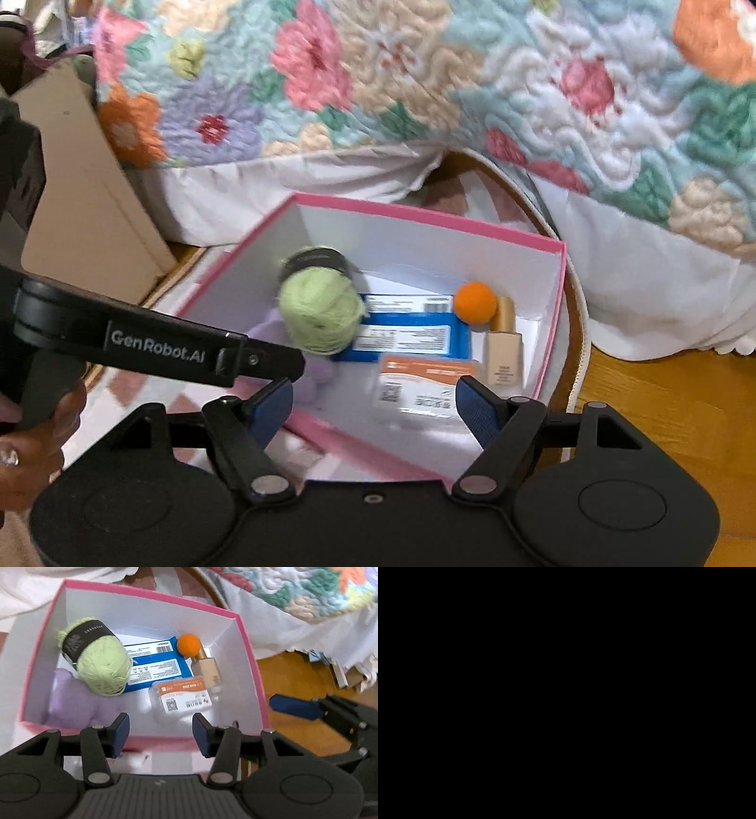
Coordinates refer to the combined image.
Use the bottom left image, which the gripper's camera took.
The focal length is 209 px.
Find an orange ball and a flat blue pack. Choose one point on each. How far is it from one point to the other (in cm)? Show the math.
Orange ball: at (188, 646), depth ≈ 33.5 cm
Flat blue pack: at (157, 661), depth ≈ 33.6 cm
Difference in the image plane ≈ 5.6 cm
Depth difference = 33.6 − 33.5 = 0.1 cm
Total distance = √(difference in the image plane² + depth difference²) = √(5.6² + 0.1²) = 5.6 cm
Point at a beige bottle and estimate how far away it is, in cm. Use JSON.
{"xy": [208, 670], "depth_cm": 33.9}
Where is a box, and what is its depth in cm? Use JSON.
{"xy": [239, 678], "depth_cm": 30.4}
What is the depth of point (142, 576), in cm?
40.4
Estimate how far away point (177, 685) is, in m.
0.309
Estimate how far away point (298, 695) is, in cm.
45.3
